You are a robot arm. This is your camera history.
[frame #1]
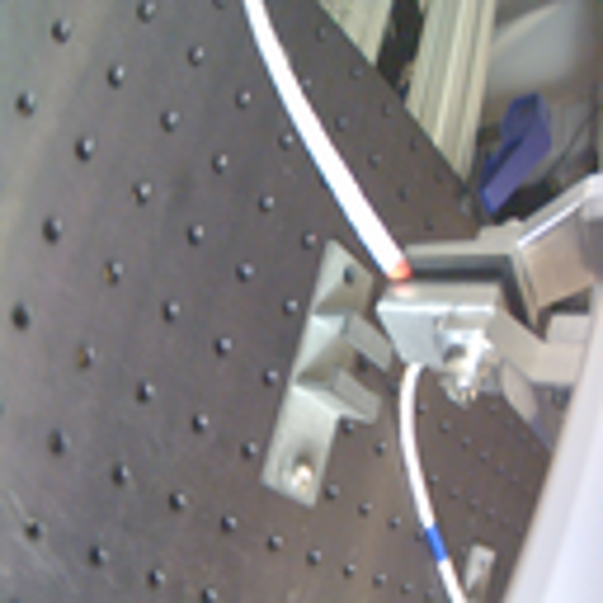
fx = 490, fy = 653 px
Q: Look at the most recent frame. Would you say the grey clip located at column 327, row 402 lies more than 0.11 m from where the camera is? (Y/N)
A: Y
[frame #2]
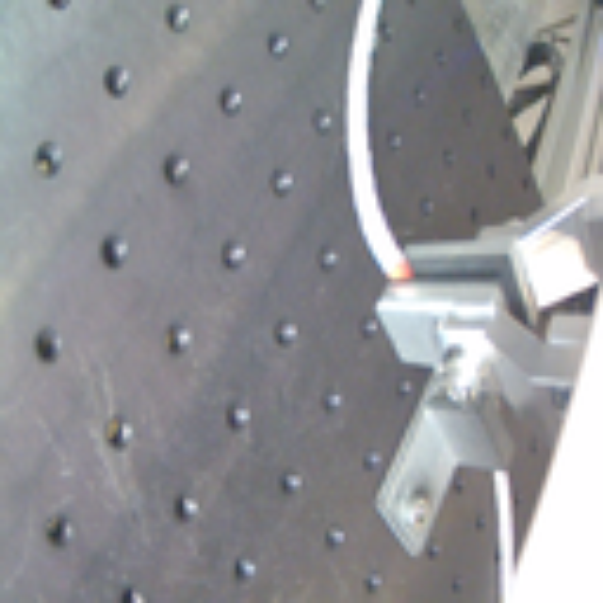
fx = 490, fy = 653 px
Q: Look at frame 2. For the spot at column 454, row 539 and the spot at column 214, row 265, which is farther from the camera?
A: spot at column 454, row 539
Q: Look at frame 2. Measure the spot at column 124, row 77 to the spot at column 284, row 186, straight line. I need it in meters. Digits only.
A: 0.055
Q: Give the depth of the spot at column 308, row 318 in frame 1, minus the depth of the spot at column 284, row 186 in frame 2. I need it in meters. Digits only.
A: 0.066
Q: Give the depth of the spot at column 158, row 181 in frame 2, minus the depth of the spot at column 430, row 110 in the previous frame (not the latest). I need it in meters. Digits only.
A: -0.190
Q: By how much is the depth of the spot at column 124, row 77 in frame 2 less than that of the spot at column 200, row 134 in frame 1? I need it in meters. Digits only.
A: 0.066
